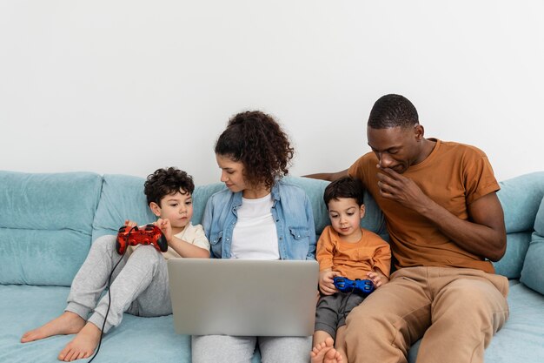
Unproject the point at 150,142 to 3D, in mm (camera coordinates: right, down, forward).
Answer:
(-570, -184, 2479)

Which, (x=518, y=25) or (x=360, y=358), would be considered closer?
(x=360, y=358)

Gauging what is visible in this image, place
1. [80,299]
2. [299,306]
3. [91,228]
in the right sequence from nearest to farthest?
[299,306], [80,299], [91,228]

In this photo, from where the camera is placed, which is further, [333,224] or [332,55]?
[332,55]

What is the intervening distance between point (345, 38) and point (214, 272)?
140 centimetres

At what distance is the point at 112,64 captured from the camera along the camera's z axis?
8.01 ft

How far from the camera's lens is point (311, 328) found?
1552 millimetres

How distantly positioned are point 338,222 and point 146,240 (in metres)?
0.69

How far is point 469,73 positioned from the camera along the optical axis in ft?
7.89

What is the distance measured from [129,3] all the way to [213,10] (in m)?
0.38

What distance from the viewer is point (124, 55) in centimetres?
243

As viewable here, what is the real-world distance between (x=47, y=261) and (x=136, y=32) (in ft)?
3.55

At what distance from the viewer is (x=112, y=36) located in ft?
7.95

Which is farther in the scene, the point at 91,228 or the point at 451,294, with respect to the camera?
the point at 91,228

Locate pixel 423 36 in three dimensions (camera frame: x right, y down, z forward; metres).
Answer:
(0.68, -0.65, 2.38)

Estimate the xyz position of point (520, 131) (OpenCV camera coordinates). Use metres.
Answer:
(1.15, -0.23, 2.45)

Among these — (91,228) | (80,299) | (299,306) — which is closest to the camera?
(299,306)

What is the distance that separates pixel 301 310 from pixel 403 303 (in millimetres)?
369

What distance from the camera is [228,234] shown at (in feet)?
6.45

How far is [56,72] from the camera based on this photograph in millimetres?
2465

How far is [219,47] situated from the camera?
7.89 feet

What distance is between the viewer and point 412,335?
164 cm

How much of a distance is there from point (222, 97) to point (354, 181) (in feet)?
2.59
